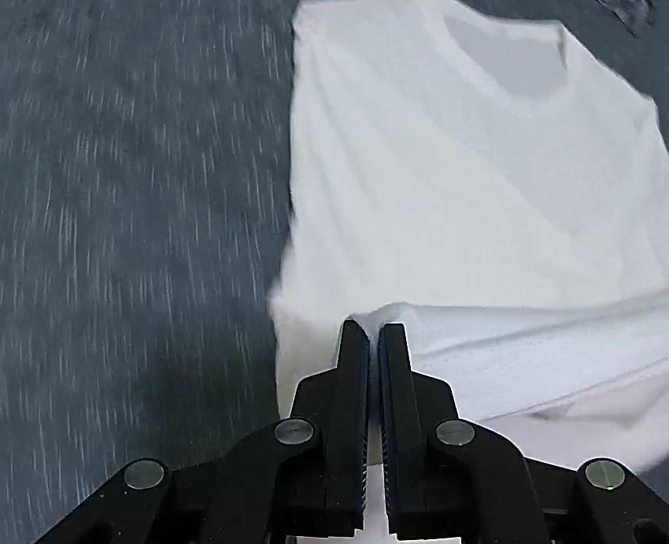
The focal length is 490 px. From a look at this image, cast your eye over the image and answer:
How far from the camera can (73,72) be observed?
0.267 m

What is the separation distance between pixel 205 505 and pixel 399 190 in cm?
27.6

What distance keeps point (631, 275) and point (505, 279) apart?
156 millimetres

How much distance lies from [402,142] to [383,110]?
0.028 metres

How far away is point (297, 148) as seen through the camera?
30.2 cm

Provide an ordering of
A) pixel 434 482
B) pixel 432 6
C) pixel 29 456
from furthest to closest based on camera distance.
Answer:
pixel 432 6 > pixel 29 456 > pixel 434 482

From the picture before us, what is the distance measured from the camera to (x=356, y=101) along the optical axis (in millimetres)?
326

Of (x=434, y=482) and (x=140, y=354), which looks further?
(x=140, y=354)

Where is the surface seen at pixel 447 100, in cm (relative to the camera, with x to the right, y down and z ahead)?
(8.9, -13.5, 35.8)

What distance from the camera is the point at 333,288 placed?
0.952 ft

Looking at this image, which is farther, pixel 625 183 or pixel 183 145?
pixel 625 183

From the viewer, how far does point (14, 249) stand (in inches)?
9.10

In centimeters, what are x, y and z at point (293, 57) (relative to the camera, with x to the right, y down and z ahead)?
(-3.1, -15.4, 32.5)

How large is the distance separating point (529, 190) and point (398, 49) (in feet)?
0.511

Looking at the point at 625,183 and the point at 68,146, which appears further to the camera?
the point at 625,183

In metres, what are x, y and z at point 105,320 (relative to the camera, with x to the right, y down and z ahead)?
(-0.123, 0.029, 0.242)

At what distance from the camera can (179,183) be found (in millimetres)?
274

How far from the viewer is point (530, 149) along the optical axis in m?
0.374

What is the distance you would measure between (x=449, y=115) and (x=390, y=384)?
30.5cm

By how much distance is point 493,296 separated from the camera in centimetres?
32.6

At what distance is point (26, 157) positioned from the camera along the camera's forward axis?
0.245 meters

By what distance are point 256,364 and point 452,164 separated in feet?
0.650

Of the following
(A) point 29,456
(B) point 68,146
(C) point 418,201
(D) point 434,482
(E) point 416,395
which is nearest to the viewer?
(D) point 434,482
